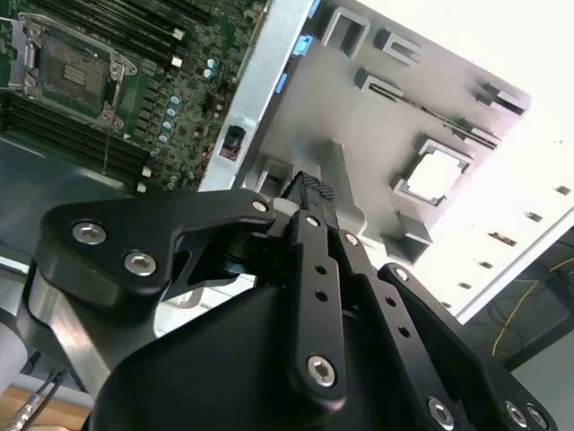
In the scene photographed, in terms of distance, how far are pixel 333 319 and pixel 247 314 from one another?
0.063 feet

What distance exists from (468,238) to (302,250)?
0.39m

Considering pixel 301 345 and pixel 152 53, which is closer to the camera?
pixel 301 345

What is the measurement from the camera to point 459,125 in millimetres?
335

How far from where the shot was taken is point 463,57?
1.048 feet

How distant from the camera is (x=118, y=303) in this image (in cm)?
6.8

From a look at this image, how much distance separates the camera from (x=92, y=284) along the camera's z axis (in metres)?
0.07

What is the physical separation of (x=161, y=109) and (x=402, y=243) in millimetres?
298

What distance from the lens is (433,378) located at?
2.98 inches

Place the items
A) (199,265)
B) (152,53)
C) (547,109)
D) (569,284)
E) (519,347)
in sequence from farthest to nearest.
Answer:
(519,347), (569,284), (547,109), (152,53), (199,265)

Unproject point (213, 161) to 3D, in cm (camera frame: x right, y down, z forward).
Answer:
(-4.1, -2.9, 19.9)

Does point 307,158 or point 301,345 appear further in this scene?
point 307,158

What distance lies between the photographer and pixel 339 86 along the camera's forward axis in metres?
0.33

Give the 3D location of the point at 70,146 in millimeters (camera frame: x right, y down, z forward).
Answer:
(-220, -67, 359)

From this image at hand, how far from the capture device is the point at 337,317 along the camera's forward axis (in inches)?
3.19

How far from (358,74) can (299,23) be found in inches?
6.89

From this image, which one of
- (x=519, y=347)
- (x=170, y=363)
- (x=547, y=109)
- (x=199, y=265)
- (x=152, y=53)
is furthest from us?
(x=519, y=347)

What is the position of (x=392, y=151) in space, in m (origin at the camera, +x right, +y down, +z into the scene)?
(0.109, -0.063, 0.362)

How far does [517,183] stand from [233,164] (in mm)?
335

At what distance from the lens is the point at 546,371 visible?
161.9 centimetres

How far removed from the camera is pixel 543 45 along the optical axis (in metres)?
0.31

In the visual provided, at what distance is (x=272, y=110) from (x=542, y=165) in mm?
290
